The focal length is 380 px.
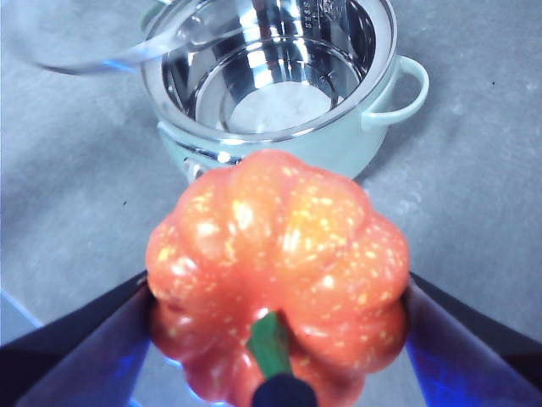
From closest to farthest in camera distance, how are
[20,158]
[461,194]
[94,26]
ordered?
[461,194] < [20,158] < [94,26]

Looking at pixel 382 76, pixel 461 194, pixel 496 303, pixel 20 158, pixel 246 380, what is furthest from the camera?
pixel 20 158

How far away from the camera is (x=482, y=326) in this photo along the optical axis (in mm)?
92

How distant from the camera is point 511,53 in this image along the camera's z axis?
1.570 feet

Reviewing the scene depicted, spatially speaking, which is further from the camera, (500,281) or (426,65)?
(426,65)

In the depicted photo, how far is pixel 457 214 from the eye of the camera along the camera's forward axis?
1.292 ft

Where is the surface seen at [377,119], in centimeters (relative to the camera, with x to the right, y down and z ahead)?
(8.2, -6.9, 31.6)

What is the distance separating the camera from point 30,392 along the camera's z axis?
0.069 meters

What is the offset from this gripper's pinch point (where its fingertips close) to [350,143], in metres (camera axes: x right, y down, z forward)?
(0.064, -0.078, 0.204)

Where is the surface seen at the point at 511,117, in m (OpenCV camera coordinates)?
(0.266, -0.097, 0.437)

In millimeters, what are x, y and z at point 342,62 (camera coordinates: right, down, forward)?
(72, -155, 425)

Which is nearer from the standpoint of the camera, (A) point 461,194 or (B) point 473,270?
(B) point 473,270

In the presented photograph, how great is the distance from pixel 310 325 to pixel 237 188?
1.54 inches

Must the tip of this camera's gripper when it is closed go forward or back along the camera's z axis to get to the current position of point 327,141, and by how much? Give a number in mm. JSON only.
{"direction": "forward", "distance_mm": 184}

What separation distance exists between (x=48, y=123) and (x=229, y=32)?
0.294 metres

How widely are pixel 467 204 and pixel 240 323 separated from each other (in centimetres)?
36.0

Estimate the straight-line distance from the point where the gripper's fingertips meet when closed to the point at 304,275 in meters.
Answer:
0.042

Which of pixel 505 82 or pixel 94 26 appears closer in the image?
pixel 505 82

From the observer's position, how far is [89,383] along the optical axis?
88 mm

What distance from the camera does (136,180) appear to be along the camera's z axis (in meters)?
0.471

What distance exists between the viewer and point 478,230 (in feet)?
1.256

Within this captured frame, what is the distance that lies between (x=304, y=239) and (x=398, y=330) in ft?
0.126

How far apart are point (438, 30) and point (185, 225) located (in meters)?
0.535

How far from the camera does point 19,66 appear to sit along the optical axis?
1.978ft

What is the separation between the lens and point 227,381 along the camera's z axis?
10.5cm

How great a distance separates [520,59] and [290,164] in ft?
1.637

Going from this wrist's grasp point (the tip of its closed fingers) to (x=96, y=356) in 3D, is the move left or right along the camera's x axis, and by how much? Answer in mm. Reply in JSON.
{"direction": "left", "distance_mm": 42}
